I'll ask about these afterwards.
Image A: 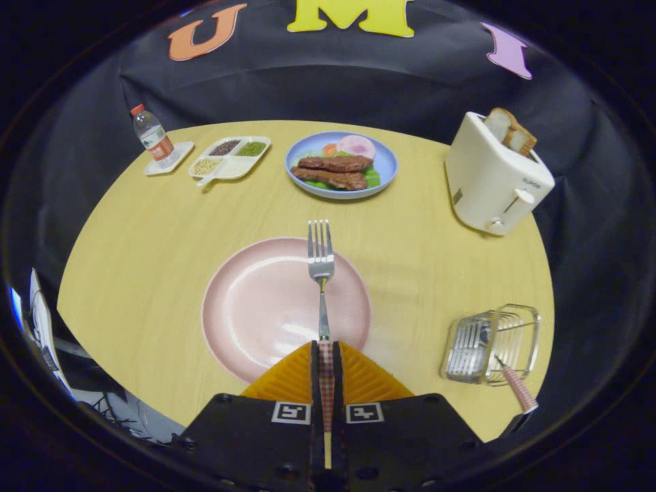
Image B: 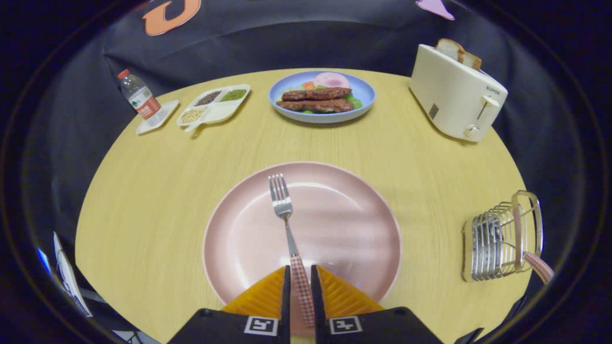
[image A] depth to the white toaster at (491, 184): 24 centimetres
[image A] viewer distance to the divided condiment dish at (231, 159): 40 centimetres
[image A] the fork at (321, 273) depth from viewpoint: 18 centimetres
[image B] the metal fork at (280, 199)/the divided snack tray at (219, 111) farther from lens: The divided snack tray
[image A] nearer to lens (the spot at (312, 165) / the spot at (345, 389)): The spot at (345, 389)
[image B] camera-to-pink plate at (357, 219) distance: 20 centimetres
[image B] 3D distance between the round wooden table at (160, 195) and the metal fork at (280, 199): 22 centimetres
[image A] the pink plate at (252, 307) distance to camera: 26 centimetres
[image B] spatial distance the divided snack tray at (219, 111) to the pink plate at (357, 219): 35 centimetres
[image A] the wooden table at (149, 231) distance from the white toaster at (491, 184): 60 centimetres
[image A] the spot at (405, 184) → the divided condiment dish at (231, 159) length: 35 centimetres
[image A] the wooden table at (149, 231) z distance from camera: 33 centimetres
